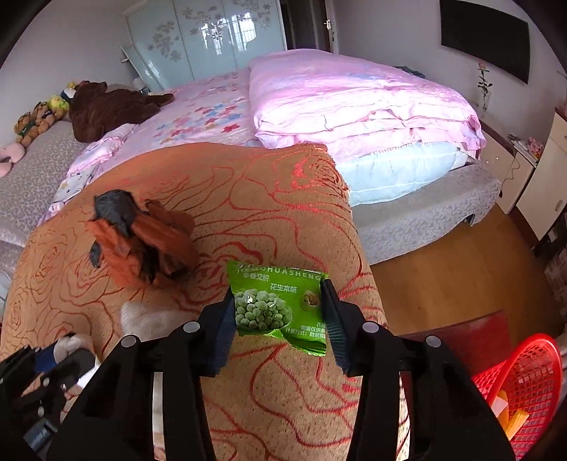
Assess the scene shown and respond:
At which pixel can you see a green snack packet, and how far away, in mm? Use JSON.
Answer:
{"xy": [273, 305], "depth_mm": 107}

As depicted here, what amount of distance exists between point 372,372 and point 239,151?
0.263 m

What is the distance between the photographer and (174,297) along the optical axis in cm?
13.6

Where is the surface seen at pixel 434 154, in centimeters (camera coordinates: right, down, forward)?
(48.3, -25.1, 53.2)

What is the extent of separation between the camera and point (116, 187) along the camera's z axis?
26.0 cm

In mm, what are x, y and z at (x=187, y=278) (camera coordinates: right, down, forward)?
(-68, 32, 145)

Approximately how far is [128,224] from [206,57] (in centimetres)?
357.2

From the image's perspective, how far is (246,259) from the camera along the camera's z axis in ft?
0.492

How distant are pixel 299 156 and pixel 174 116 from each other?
1.012 m

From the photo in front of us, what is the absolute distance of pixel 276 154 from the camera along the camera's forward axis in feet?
0.761

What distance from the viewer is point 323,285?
0.366 feet

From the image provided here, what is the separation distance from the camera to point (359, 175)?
1.819 ft

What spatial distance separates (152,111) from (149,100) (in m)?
0.190

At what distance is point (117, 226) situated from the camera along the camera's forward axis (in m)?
0.104

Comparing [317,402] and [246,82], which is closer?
[317,402]

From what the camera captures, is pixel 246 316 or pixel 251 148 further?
pixel 251 148

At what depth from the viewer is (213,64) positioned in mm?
2427

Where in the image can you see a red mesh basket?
[525,383]

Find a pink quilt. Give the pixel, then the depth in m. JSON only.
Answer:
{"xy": [354, 99], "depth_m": 0.447}

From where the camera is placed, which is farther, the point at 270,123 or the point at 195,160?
the point at 270,123
